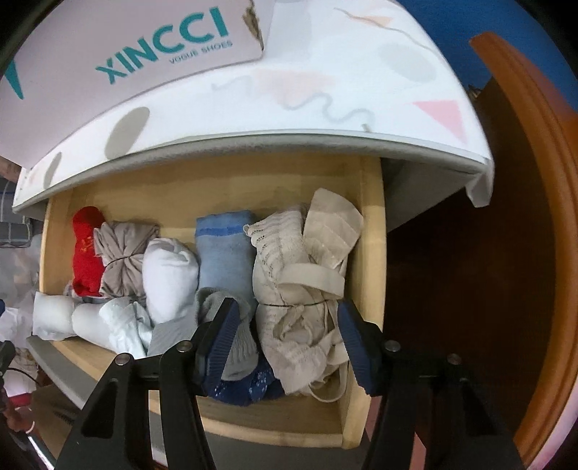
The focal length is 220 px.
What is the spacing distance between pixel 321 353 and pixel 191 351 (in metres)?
0.10

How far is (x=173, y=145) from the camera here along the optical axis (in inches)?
3.20

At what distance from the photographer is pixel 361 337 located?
0.08 metres

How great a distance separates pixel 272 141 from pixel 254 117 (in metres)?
0.01

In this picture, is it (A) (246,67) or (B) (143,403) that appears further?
(A) (246,67)

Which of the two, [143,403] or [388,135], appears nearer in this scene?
[143,403]

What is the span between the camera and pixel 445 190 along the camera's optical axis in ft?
0.34

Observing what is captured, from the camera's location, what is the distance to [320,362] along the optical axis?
0.465 feet

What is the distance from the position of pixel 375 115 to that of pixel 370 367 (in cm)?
9.6

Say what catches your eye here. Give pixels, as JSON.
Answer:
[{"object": "light blue folded cloth", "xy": [224, 253]}, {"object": "red rolled cloth", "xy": [85, 250]}, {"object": "white rolled cloth", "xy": [170, 278]}]

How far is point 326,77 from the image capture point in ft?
0.26

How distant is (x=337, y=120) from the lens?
0.07 meters

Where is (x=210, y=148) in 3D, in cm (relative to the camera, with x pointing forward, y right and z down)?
(8.2, -3.4, -4.0)

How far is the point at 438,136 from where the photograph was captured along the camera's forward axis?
71mm

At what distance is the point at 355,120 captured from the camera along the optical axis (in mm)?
75

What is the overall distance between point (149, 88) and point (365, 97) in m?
0.12

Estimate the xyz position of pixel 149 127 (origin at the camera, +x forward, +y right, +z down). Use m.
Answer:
(0.084, -0.072, -0.060)
